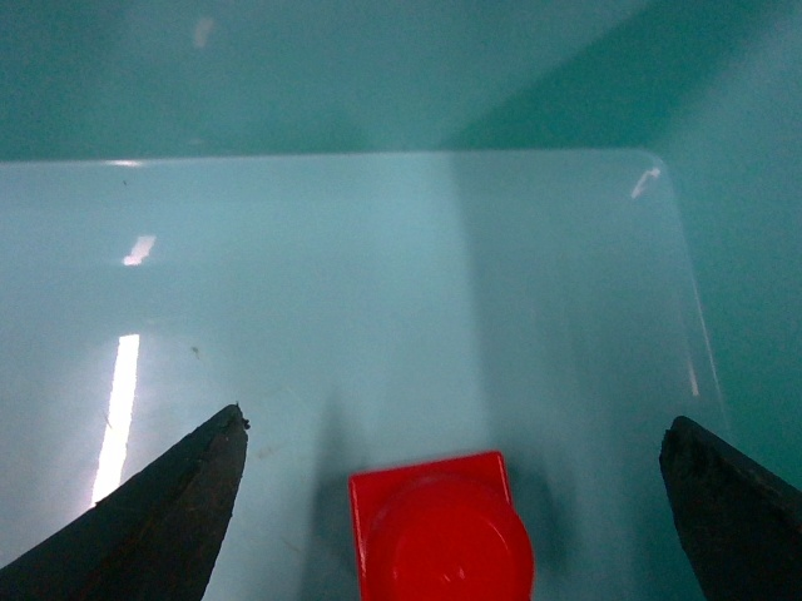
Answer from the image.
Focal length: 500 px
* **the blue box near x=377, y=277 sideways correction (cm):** left 1.9
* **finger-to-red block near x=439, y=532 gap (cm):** 2.3
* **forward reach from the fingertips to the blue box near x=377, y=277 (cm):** 5.5
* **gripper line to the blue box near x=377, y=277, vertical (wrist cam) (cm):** up 0.7
